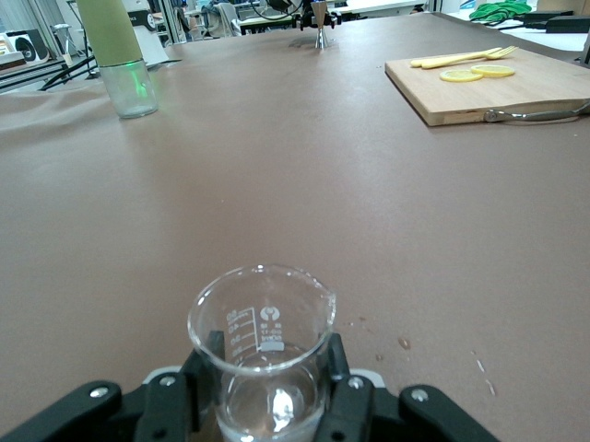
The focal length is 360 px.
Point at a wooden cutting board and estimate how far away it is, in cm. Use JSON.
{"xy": [546, 83], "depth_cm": 43.8}
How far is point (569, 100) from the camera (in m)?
0.382
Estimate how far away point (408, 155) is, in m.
0.345
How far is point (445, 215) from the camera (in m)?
0.254
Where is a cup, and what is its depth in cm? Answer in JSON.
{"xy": [261, 321], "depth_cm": 15.8}
